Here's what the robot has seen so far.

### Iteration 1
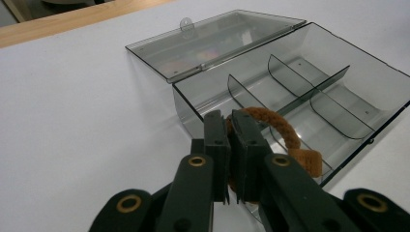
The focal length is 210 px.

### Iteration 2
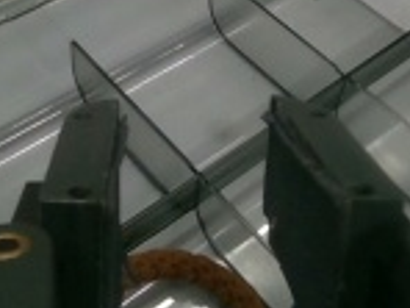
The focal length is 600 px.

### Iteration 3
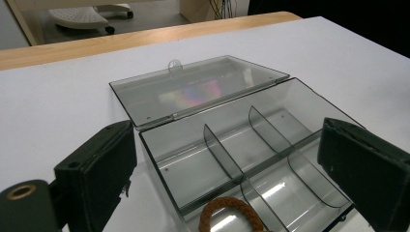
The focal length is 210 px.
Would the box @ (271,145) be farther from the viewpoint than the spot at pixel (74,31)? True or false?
False
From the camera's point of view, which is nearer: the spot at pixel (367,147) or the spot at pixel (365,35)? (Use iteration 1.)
The spot at pixel (367,147)
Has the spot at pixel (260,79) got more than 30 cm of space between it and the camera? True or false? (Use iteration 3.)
False
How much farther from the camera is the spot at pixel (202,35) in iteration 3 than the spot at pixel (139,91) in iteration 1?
15.9 cm
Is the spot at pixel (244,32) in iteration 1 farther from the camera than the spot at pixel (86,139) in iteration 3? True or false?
True
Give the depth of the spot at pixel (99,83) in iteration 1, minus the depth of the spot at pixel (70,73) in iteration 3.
-4.3 cm
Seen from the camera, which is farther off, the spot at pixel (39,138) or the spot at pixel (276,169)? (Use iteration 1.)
The spot at pixel (39,138)
